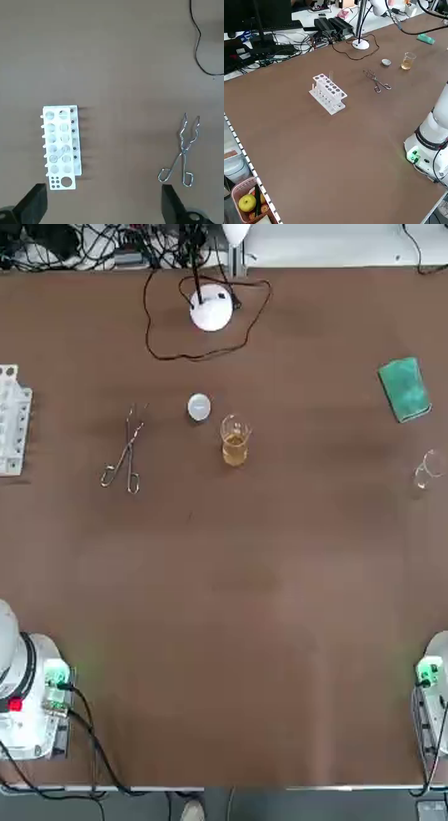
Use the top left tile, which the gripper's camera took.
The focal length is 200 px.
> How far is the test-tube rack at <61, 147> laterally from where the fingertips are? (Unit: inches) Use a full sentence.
Laterally, the test-tube rack at <61, 147> lies away from the gripper tips by 5.5 inches to the left.
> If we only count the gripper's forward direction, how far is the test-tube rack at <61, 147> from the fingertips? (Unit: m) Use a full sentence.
Ignoring sideways offset, the test-tube rack at <61, 147> is ahead of the fingertips along the gripper's pointing direction by 0.345 metres.
